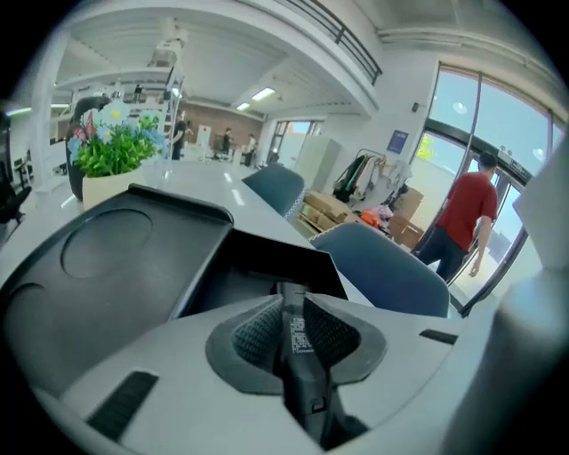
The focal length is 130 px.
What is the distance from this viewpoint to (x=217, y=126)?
4869 millimetres

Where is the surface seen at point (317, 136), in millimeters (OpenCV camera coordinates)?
(769, -2407, 3101)

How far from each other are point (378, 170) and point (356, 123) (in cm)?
161.1

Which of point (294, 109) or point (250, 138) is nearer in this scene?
point (294, 109)

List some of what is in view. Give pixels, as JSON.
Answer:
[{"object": "remote control", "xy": [296, 335]}, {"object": "black container", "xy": [132, 259]}]

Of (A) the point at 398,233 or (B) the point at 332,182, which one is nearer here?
(A) the point at 398,233

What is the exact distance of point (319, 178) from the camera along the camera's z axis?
341.6cm

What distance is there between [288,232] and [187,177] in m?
0.416

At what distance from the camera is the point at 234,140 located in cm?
561.1

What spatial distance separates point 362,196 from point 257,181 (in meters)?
2.499

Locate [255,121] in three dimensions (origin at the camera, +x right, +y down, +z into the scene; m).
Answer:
(-1.601, -5.209, 5.470)

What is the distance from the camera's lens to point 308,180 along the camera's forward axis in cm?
352.0

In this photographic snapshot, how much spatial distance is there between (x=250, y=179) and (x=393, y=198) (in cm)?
242.0

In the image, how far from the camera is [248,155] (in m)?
6.256

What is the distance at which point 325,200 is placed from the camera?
2008 mm

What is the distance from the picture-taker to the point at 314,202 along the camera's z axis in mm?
2034

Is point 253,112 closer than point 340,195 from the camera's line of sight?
No

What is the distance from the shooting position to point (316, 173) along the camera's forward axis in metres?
3.295
